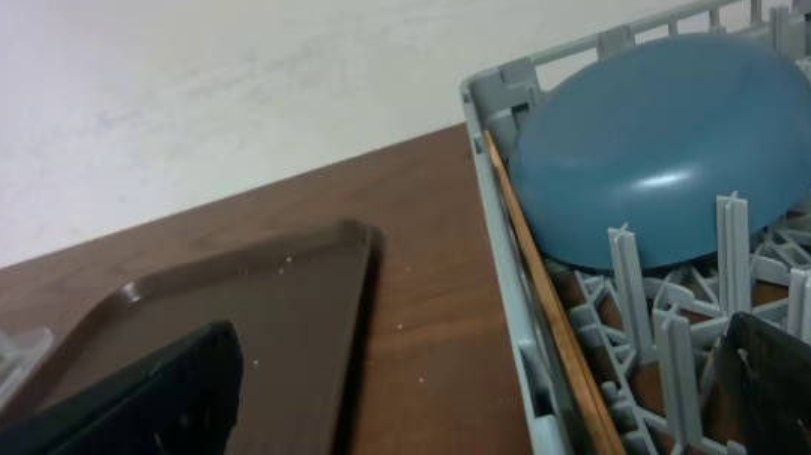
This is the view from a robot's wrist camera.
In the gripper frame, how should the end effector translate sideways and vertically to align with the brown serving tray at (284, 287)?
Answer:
The sideways and vertical offset from the gripper's axis to the brown serving tray at (284, 287) is 16.7 cm left and 19.2 cm down.
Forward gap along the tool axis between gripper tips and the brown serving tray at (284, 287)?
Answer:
Depth-wise, along the approach, the brown serving tray lies in front of the fingers by 27.9 cm.
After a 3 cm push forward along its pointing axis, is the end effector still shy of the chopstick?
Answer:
Yes.
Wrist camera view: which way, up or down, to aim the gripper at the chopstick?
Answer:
In the camera picture, the vertical way to aim at the chopstick is down.
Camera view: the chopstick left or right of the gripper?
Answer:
To center on the chopstick, the arm must translate right.
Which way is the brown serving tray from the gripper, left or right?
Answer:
The brown serving tray is positioned to the gripper's left.
